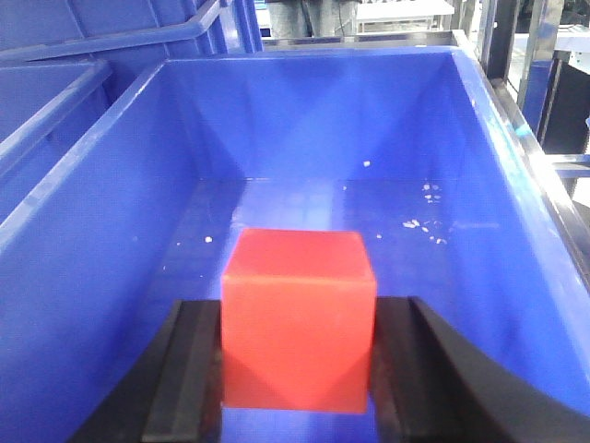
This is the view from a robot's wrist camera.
**Question:** Depth reading at the red block at (299, 314), in centimetres? Just the number.
**Answer:** 10.5

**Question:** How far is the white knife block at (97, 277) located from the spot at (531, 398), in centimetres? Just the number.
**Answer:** Not in view

